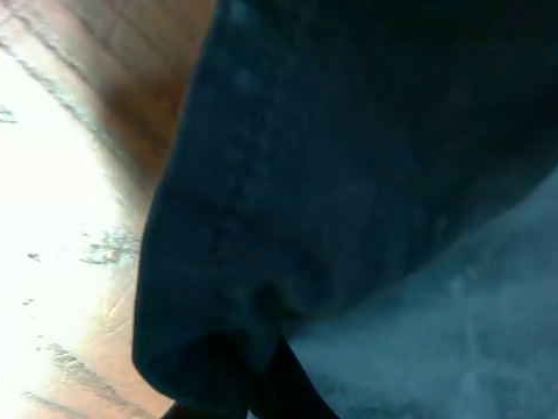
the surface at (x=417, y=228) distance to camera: 11.6 centimetres.
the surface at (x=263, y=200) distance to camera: 10.0 centimetres.
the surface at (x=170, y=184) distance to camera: 8.9 centimetres.
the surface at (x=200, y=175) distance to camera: 9.1 centimetres.
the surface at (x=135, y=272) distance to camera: 10.3 centimetres.
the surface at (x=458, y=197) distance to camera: 11.5 centimetres.
